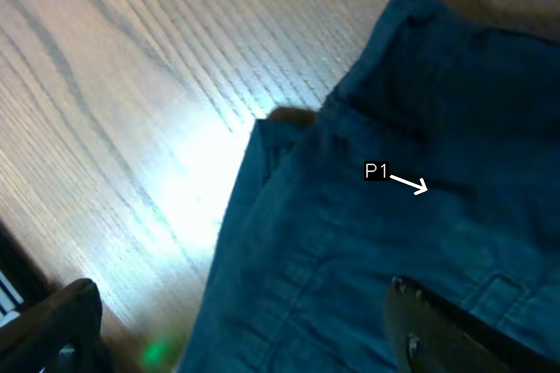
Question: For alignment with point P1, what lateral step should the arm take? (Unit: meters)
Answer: right 0.076 meters

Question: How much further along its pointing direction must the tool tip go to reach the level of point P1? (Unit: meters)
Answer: 0.064 meters

